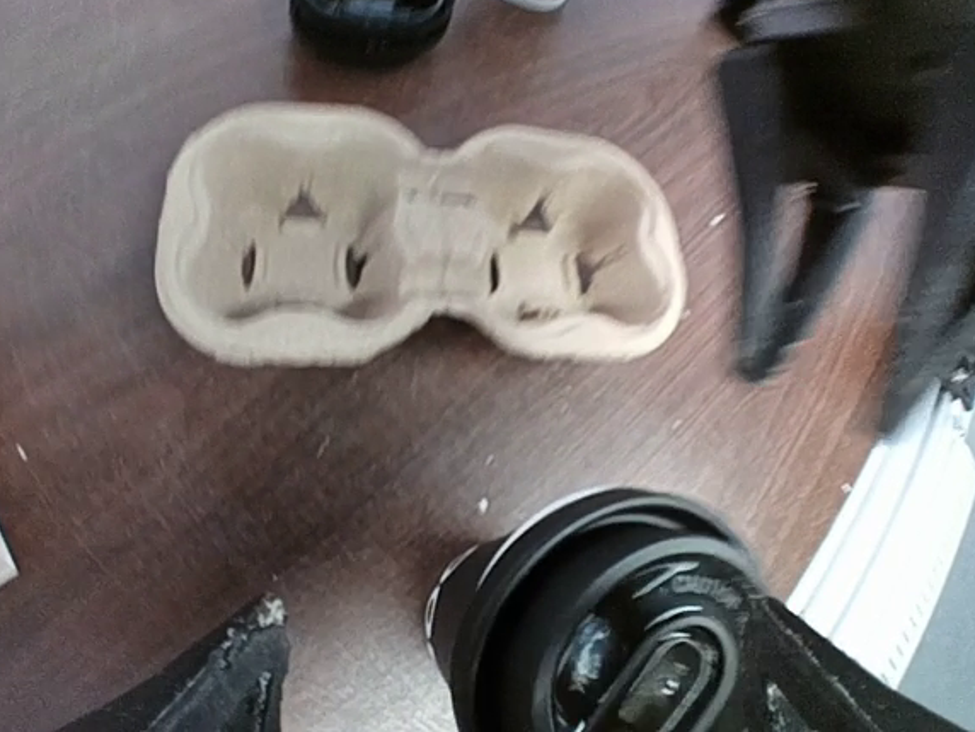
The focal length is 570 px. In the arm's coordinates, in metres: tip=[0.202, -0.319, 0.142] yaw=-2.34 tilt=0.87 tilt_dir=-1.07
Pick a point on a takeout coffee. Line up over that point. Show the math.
Takeout coffee: pixel (624, 649)
Where the gripper would land: (483, 625)
Offset right in the image ≈ 0.027 m
Offset up in the image ≈ -0.005 m
Image right, in the arm's axes = (cos(yaw), sin(yaw)) = (cos(-2.34), sin(-2.34)) = (-0.696, -0.718)
Image up, in the arm's axes = (-sin(yaw), cos(yaw)) = (0.718, -0.696)
Move = offset right · image right + offset up · image up = 0.027 · (-0.696, -0.718) + (-0.005) · (0.718, -0.696) = (-0.022, -0.016) m
Goal = tip + move = (0.202, -0.319) + (-0.022, -0.016) = (0.180, -0.335) m
Distance to move = √((-0.022)² + (-0.016)²) = 0.027 m
Lined up before the move (within 0.02 m)? 0.027 ≥ 0.02, so no
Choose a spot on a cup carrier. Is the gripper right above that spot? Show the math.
Cup carrier: pixel (420, 238)
Where the gripper would land: (483, 625)
Offset right in the image ≈ -0.010 m
Offset up in the image ≈ 0.128 m
Image right, in the arm's axes = (cos(yaw), sin(yaw)) = (cos(-2.34), sin(-2.34)) = (-0.696, -0.718)
Image up, in the arm's axes = (-sin(yaw), cos(yaw)) = (0.718, -0.696)
Move = offset right · image right + offset up · image up = -0.010 · (-0.696, -0.718) + 0.128 · (0.718, -0.696) = (0.099, -0.082) m
Goal = tip + move = (0.202, -0.319) + (0.099, -0.082) = (0.301, -0.401) m
Distance to move = √(0.099² + (-0.082)²) = 0.129 m
Lined up (within 0.02 m)? 0.129 ≥ 0.02, so no
